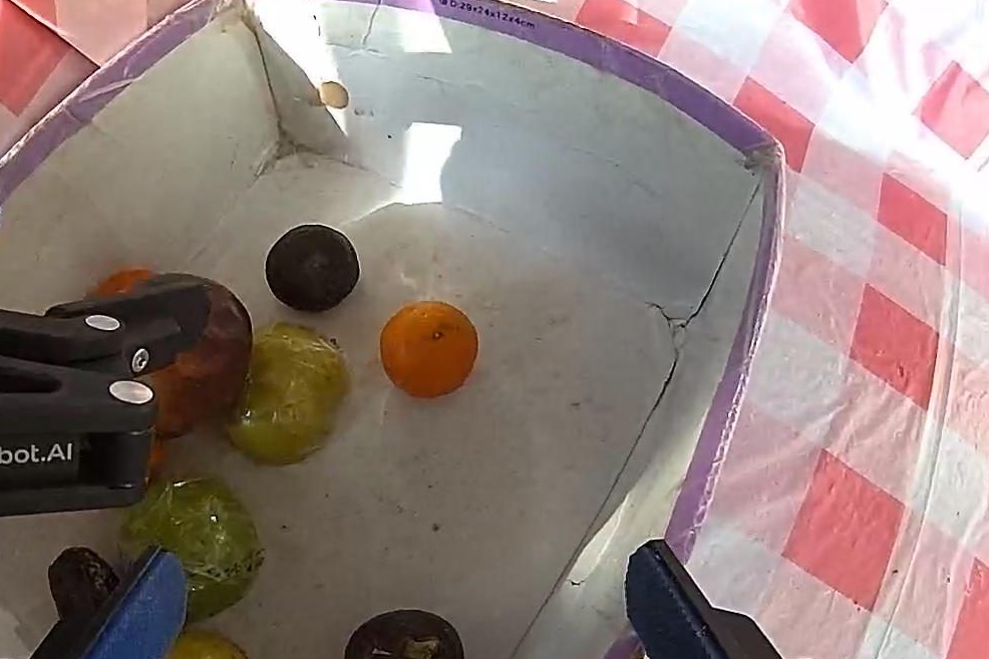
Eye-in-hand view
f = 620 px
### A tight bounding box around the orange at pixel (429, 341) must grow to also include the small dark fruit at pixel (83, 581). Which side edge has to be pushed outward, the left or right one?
Left

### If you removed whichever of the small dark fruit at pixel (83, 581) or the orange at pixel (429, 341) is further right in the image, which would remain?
The small dark fruit

